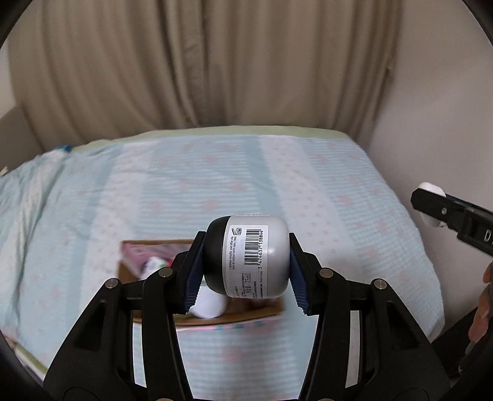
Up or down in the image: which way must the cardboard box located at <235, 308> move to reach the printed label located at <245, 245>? Up.
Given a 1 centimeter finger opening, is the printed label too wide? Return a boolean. True
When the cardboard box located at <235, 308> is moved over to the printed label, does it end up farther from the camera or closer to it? Closer.
